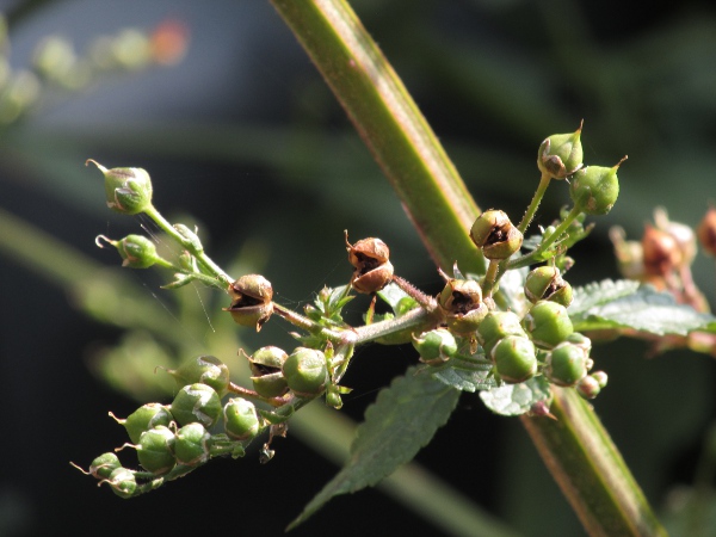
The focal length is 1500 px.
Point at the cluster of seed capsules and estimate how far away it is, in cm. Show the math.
Pixel: (208, 418)
Edge pixels: (98, 477), (322, 353)
Span in pixels = √((322 − 98)² + (477 − 353)²) = 256 px
Real span ≈ 2.7 cm
Depth = focal length × real span ÷ span in pixels = 1500 × 2.7 ÷ 256 = 15.8 cm
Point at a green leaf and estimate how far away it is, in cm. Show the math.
Pixel: (389, 434)
Edge pixels: (289, 529), (440, 382)
Span in pixels = √((440 − 289)² + (529 − 382)²) = 211 px
Real span ≈ 2.4 cm
Depth = focal length × real span ÷ span in pixels = 1500 × 2.4 ÷ 211 = 17.1 cm
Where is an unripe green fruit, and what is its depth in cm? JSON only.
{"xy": [146, 420], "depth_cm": 15.8}
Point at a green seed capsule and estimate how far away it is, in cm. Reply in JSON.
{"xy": [127, 189], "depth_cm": 16.7}
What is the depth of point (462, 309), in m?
0.157
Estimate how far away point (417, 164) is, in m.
0.179
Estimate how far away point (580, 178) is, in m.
0.165
